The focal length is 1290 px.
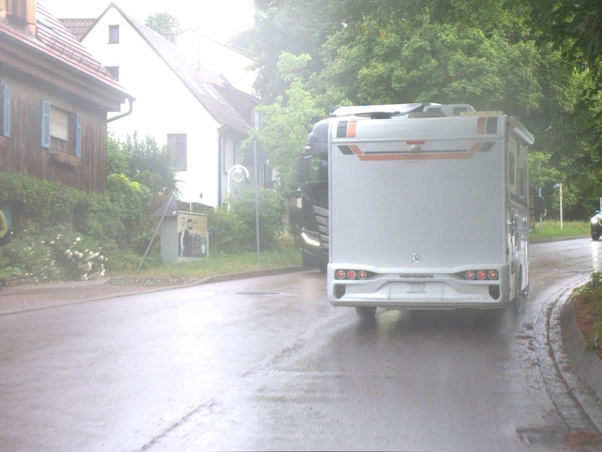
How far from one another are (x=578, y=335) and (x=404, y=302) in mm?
2096

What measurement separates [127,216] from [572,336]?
21.2 m

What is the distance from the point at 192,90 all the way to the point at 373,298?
33.4m

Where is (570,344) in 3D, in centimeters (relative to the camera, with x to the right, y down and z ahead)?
(296, 129, 1413)

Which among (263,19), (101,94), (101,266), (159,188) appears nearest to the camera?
(101,266)

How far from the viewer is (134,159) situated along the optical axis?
42.4 metres

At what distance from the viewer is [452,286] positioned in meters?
15.3

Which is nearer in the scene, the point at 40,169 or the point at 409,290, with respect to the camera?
the point at 409,290

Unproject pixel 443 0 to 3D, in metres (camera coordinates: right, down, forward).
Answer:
(1.93, -3.04, 17.49)

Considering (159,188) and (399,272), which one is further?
(159,188)

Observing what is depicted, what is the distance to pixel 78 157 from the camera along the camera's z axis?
32312mm

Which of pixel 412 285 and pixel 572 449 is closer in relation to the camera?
pixel 572 449

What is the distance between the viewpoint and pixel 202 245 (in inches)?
1381

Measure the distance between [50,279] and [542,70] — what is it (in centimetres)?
2049

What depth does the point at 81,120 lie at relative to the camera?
3344cm

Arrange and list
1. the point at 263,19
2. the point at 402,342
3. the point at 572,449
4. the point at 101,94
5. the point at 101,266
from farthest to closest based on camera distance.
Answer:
1. the point at 263,19
2. the point at 101,94
3. the point at 101,266
4. the point at 402,342
5. the point at 572,449

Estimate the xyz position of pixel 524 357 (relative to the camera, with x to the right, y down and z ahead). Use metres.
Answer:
(2.30, 1.34, 13.25)

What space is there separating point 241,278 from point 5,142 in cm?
600

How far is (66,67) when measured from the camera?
3064 centimetres

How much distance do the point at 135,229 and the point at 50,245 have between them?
851 centimetres

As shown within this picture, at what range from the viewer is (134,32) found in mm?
48524

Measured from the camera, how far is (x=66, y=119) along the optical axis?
32.5m

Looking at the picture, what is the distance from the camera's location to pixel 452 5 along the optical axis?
17.6 meters
